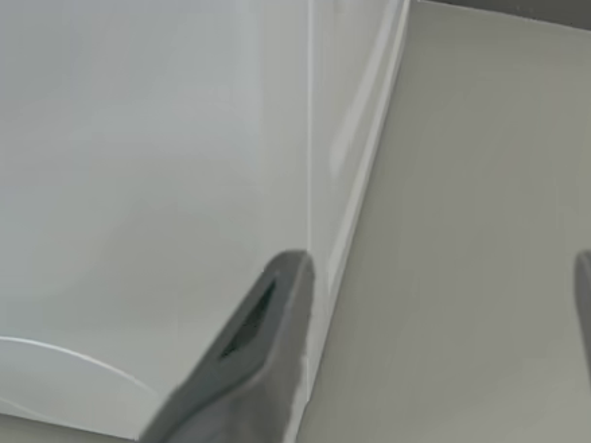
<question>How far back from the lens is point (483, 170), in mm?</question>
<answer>about 609 mm</answer>
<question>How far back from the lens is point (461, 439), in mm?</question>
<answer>about 436 mm</answer>
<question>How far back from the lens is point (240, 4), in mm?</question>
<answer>about 167 mm</answer>
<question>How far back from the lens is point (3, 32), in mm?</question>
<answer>about 190 mm</answer>
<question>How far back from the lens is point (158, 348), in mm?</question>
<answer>about 314 mm</answer>
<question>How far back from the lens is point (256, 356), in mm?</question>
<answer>about 93 mm</answer>
